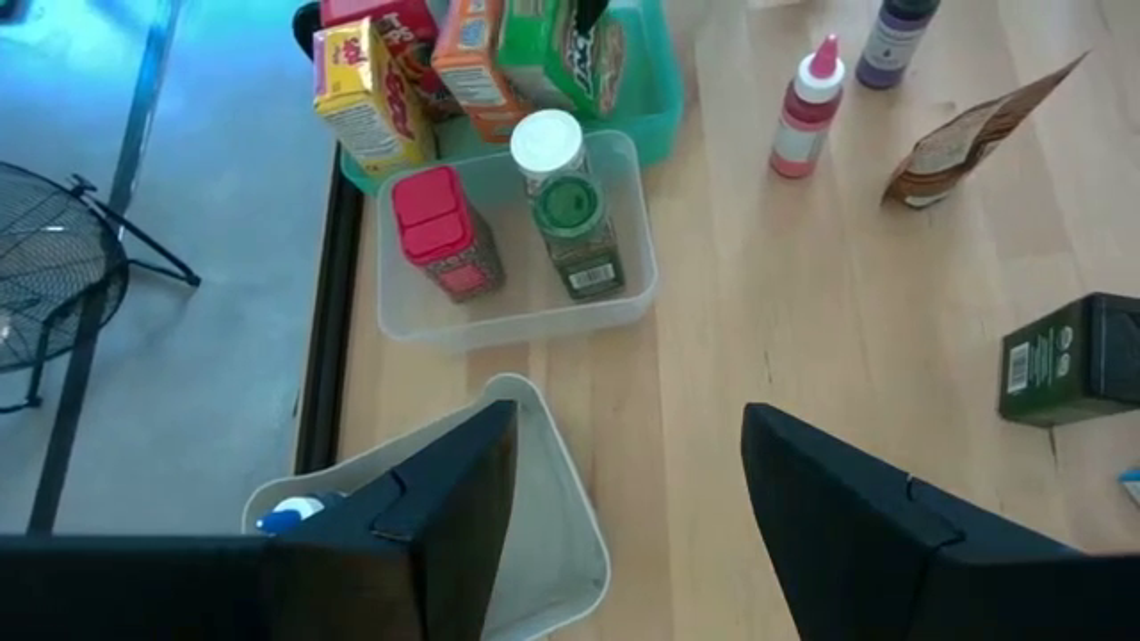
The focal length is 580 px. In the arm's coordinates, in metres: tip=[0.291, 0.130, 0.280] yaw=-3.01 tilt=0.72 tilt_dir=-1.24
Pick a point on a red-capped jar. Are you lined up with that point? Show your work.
Red-capped jar: at (446, 230)
Where the gripper would land if it went straight down: (670, 508)
Offset right in the image ≈ -0.131 m
Offset up in the image ≈ 0.169 m
Image right, in the arm's axes = (cos(yaw), sin(yaw)) = (cos(-3.01), sin(-3.01)) = (-0.991, -0.131)
Image up, in the arm's axes = (-sin(yaw), cos(yaw)) = (0.131, -0.991)
Move = offset right * image right + offset up * image up = -0.131 * (-0.991, -0.131) + 0.169 * (0.131, -0.991) = (0.152, -0.150) m
Goal = tip + move = (0.291, 0.130) + (0.152, -0.150) = (0.443, -0.020) m
Distance to move = sqrt(0.152^2 + (-0.150)^2) = 0.214 m
Lined up (within 0.02 m)? 0.214 >= 0.02, so no
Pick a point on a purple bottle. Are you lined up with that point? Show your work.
Purple bottle: at (884, 54)
Where the gripper would land if it went straight down: (670, 508)
Offset right in the image ≈ 0.173 m
Offset up in the image ≈ 0.311 m
Image right, in the arm's axes = (cos(yaw), sin(yaw)) = (cos(-3.01), sin(-3.01)) = (-0.991, -0.131)
Image up, in the arm's axes = (-sin(yaw), cos(yaw)) = (0.131, -0.991)
Move = offset right * image right + offset up * image up = 0.173 * (-0.991, -0.131) + 0.311 * (0.131, -0.991) = (-0.131, -0.331) m
Goal = tip + move = (0.291, 0.130) + (-0.131, -0.331) = (0.160, -0.201) m
Distance to move = sqrt((-0.131)^2 + (-0.331)^2) = 0.356 m
Lined up (within 0.02 m)? 0.356 >= 0.02, so no
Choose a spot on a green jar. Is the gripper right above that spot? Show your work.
Green jar: at (572, 216)
Where the gripper would land if it went straight down: (670, 508)
Offset right in the image ≈ -0.044 m
Offset up in the image ≈ 0.156 m
Image right, in the arm's axes = (cos(yaw), sin(yaw)) = (cos(-3.01), sin(-3.01)) = (-0.991, -0.131)
Image up, in the arm's axes = (-sin(yaw), cos(yaw)) = (0.131, -0.991)
Move = offset right * image right + offset up * image up = -0.044 * (-0.991, -0.131) + 0.156 * (0.131, -0.991) = (0.064, -0.149) m
Goal = tip + move = (0.291, 0.130) + (0.064, -0.149) = (0.355, -0.019) m
Distance to move = sqrt(0.064^2 + (-0.149)^2) = 0.162 m
Lined up (within 0.02 m)? 0.162 >= 0.02, so no
